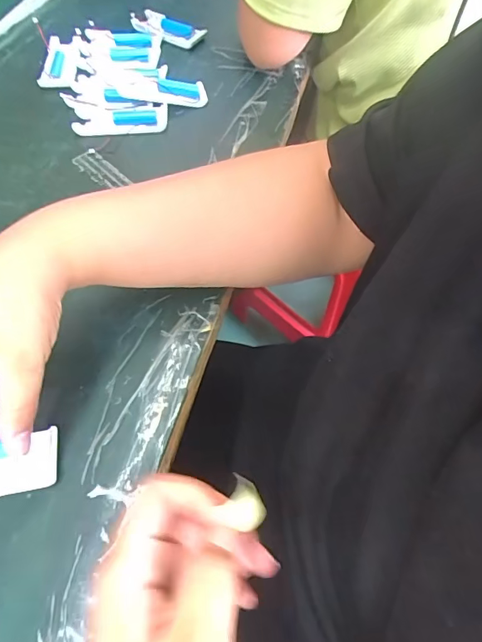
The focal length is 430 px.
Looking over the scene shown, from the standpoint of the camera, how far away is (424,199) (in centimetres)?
26.6

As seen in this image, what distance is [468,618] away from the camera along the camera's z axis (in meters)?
0.18

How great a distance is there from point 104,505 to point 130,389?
84 mm

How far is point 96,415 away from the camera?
324mm

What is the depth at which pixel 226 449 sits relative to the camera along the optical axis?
1.550ft

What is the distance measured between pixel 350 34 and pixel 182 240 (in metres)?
0.37

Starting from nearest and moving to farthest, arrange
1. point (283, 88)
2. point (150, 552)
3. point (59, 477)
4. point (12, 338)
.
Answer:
1. point (150, 552)
2. point (12, 338)
3. point (59, 477)
4. point (283, 88)

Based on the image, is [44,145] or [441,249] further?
[44,145]

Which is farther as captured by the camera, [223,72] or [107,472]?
[223,72]

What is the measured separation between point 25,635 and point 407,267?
327 millimetres

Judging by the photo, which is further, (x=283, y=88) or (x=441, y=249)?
(x=283, y=88)

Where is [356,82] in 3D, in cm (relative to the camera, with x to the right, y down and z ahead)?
(14.5, -29.9, 53.9)

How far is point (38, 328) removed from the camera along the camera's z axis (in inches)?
10.41

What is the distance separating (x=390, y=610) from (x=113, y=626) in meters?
0.15

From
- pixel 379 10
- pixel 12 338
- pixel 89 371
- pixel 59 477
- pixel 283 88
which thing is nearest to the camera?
pixel 12 338

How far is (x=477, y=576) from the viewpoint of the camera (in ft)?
0.61

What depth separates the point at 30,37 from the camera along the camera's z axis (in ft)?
1.90

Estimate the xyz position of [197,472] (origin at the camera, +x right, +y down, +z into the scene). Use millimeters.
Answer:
(-46, 160, 455)

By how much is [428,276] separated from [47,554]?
300 mm

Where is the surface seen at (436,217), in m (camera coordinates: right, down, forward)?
(0.117, -0.062, 0.258)

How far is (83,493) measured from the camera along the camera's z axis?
29.6cm

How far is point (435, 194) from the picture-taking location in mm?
259

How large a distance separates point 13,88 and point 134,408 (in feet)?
1.50
